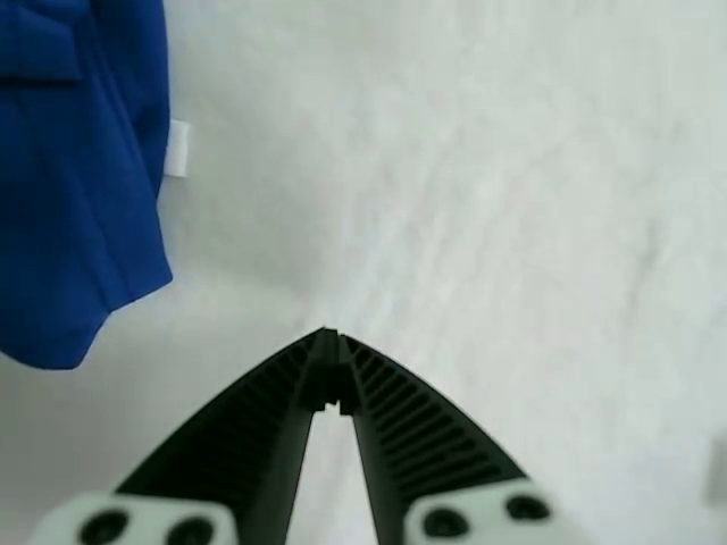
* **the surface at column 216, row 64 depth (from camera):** 0.12 meters
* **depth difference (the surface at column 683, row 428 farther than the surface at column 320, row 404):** 0.03 meters
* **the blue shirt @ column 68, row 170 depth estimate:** 0.11 meters
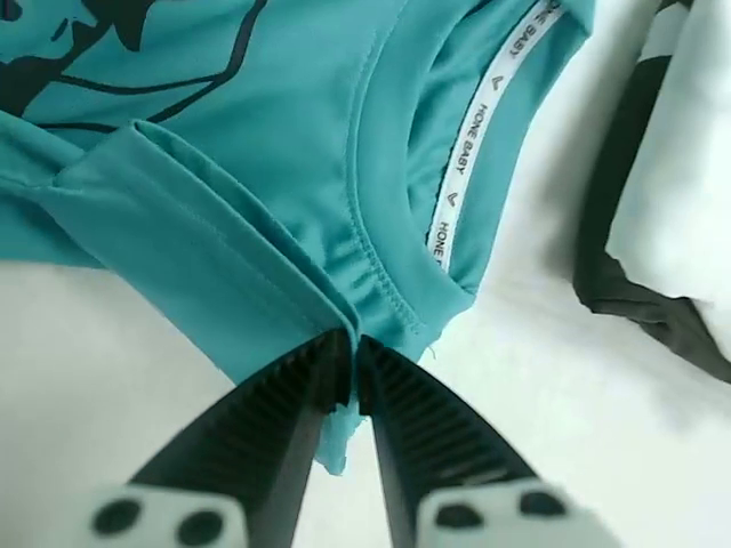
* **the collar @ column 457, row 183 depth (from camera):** 0.20 meters
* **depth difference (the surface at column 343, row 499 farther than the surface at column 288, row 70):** 0.03 meters
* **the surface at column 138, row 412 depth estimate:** 0.20 meters
